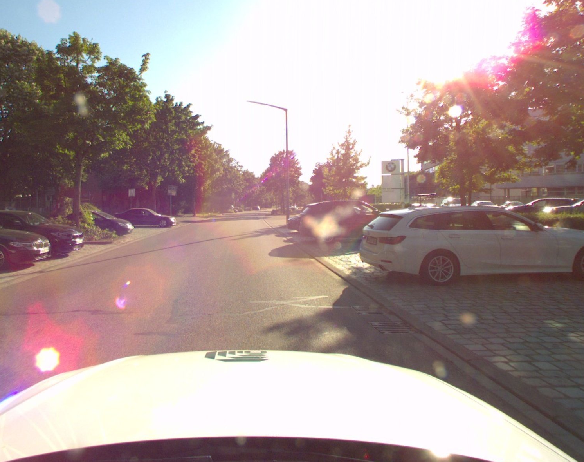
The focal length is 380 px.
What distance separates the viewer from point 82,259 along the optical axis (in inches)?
463

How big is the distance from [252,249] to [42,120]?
944cm

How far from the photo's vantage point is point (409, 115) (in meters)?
19.9

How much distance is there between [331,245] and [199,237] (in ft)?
23.2

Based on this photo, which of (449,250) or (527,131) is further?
(527,131)

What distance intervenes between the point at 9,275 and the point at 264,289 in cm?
667

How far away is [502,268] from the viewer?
7.87 m

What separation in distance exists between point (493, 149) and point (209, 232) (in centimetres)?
1505

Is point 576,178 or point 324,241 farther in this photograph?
point 576,178

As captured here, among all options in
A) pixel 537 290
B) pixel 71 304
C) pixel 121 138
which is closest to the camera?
pixel 71 304

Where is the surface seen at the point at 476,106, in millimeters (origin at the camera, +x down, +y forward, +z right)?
(-5102, 16810, 7424)

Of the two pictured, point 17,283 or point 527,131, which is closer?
point 17,283

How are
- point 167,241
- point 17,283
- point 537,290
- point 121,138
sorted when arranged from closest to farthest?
point 537,290 → point 17,283 → point 167,241 → point 121,138

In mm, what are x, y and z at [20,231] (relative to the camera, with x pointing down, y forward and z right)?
(35, 10238, -8145)

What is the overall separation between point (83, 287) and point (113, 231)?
11.5 meters

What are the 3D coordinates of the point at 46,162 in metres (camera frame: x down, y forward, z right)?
(-5.07, 25.71, -18.49)

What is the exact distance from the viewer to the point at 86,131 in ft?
52.8

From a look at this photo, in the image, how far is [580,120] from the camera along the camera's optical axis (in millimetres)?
12616

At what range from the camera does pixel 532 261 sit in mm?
7919

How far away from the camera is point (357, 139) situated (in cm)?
4055

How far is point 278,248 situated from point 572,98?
9.00m

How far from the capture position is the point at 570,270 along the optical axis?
8.24m

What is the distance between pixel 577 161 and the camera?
41.6ft
